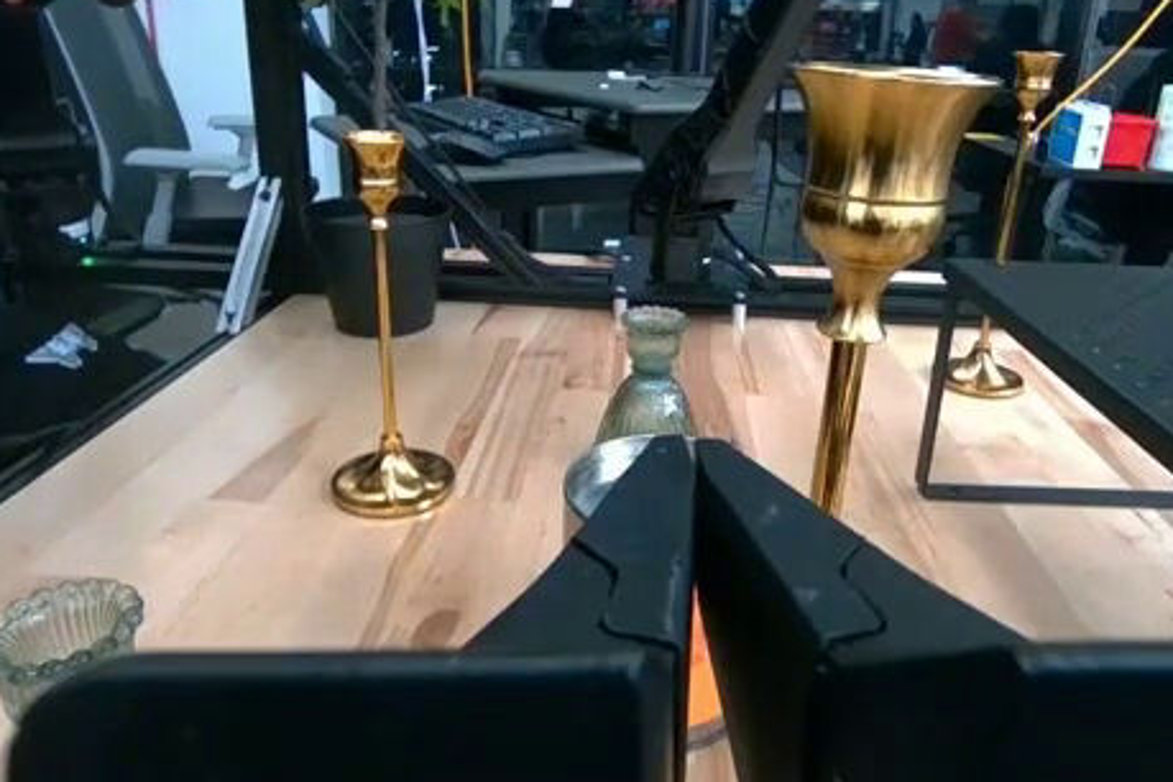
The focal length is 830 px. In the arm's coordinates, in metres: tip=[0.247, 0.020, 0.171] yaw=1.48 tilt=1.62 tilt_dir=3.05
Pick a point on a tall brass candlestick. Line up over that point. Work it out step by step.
Tall brass candlestick: at (394, 481)
Spot straight below the gripper: below the image
Offset right in the image: about -0.134 m
Offset up in the image: about 0.306 m
Image right, in the arm's axes = (cos(yaw), sin(yaw)) = (cos(1.48), sin(1.48)) = (0.091, 0.996)
Image up, in the arm's axes = (-sin(yaw), cos(yaw)) = (-0.996, 0.091)
Move = offset right * image right + offset up * image up = -0.134 * (0.091, 0.996) + 0.306 * (-0.996, 0.091) = (-0.317, -0.106) m
Goal = tip + move = (0.247, 0.020) + (-0.317, -0.106) = (-0.070, -0.086) m
Length of the move = sqrt((-0.317)^2 + (-0.106)^2) = 0.334 m
Lined up already (within 0.02 m)? 0.334 >= 0.02, so no
